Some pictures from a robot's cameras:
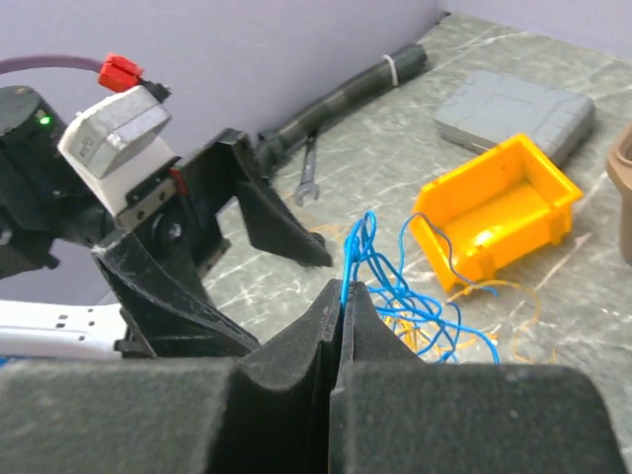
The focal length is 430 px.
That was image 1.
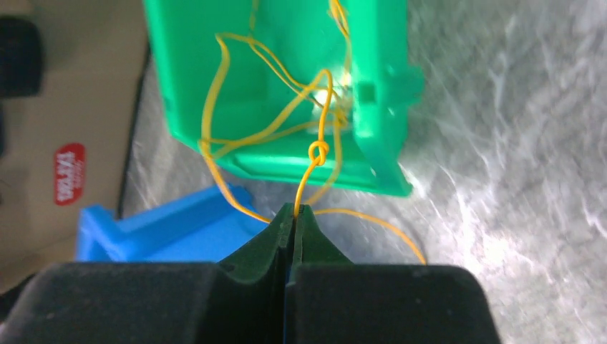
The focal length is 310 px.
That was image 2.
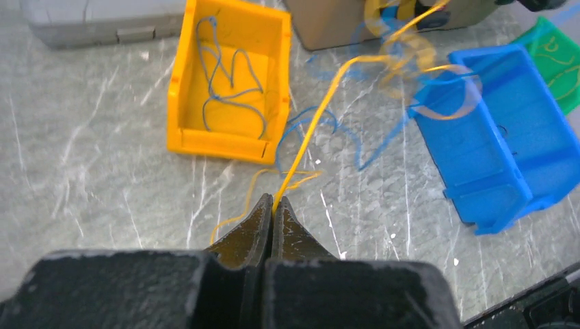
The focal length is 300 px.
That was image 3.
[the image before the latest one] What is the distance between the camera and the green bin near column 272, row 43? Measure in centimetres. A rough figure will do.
21
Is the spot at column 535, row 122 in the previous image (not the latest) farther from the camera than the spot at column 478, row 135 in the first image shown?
no
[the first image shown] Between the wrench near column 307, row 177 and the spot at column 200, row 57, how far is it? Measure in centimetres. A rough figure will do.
26
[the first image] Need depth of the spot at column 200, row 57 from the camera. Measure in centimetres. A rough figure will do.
70
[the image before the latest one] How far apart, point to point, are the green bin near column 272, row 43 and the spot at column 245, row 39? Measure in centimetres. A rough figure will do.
2
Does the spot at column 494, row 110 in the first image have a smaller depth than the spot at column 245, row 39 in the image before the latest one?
no
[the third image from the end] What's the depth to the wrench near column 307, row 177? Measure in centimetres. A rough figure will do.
76
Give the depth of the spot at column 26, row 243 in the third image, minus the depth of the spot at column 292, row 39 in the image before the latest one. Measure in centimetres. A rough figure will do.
8
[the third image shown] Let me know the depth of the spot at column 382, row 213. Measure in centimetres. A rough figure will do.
40
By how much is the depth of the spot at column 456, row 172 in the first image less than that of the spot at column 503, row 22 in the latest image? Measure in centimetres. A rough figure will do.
13
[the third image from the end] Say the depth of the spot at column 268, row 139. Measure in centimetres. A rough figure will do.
79
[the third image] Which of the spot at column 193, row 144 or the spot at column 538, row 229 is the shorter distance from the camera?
spot at column 193, row 144
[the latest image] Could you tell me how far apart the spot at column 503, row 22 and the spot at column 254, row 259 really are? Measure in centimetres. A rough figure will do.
82
